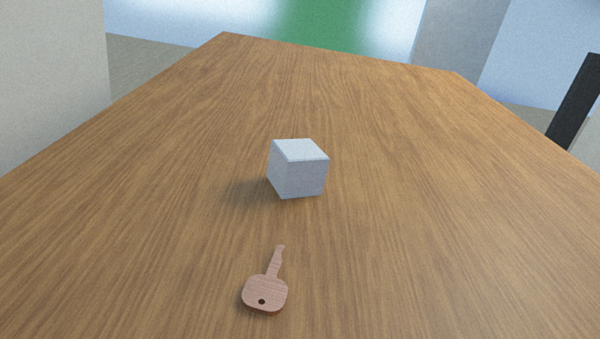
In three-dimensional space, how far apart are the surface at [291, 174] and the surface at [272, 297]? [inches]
4.2 inches
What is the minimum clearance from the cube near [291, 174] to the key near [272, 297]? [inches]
2.2 inches
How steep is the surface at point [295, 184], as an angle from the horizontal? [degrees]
90 deg
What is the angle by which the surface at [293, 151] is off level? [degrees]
0 deg
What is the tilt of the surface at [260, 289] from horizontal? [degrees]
0 deg
